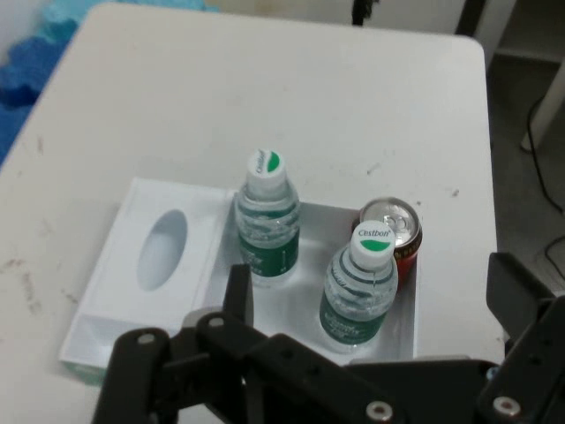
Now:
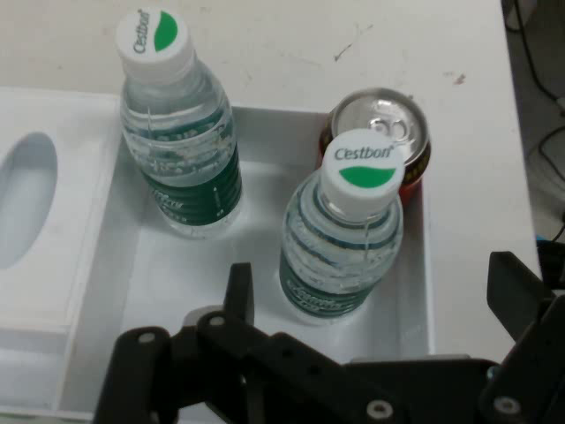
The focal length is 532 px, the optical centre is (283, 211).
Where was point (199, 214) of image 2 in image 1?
[270, 268]
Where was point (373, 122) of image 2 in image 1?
[386, 217]
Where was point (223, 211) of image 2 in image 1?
[285, 268]
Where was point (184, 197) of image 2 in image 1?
[264, 255]
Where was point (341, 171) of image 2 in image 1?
[361, 241]
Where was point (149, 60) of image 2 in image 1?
[263, 177]
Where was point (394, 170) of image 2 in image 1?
[389, 243]
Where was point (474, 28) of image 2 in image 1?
[468, 158]
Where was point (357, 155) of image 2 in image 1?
[371, 234]
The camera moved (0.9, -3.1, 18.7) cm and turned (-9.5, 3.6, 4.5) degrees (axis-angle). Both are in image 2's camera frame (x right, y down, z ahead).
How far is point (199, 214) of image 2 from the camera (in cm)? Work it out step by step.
In image 1: (270, 268)
Lens distortion: small
With the camera's turn undone = (270, 268) rotated by (9.5, -3.6, -4.5) degrees = (238, 182)
Shift in x = 238 − 199 = 39 px
Pixels from centre = 238 − 283 = -45 px
Depth = (focal length × move right − pixels from centre × move ahead) / shift = (532 × 0.9 − (-45) × 18.7) / 39 = (478.8 − (-841.5)) / 39 = 1320.3 / 39 = 33.9 cm
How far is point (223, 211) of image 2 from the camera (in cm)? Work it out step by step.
In image 1: (285, 268)
Lens distortion: small
With the camera's turn undone = (285, 268) rotated by (9.5, -3.6, -4.5) degrees = (253, 181)
Shift in x = 253 − 223 = 30 px
Pixels from centre = 253 − 283 = -30 px
Depth = (focal length × move right − pixels from centre × move ahead) / shift = (532 × 0.9 − (-30) × 18.7) / 30 = (478.8 − (-561)) / 30 = 1039.8 / 30 = 34.7 cm
